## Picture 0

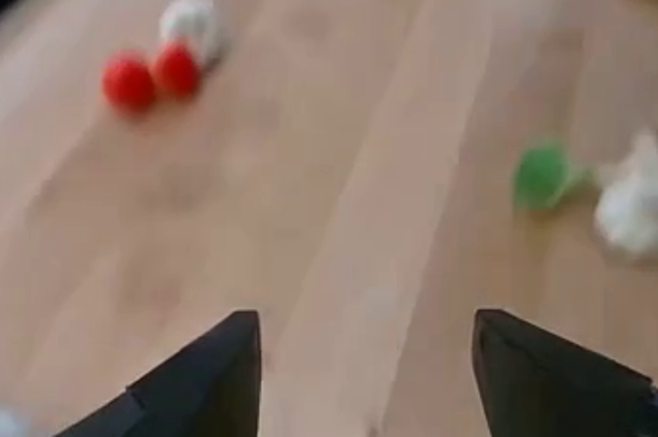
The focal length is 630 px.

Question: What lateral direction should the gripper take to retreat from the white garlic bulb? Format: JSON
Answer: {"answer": "right"}

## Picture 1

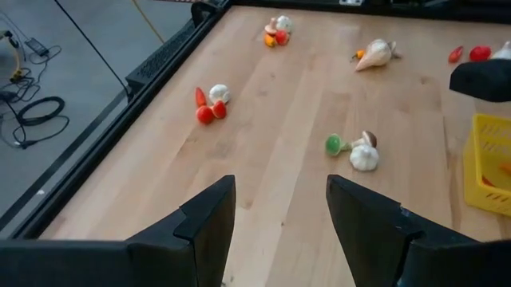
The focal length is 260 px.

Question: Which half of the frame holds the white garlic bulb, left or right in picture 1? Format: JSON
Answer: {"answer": "right"}

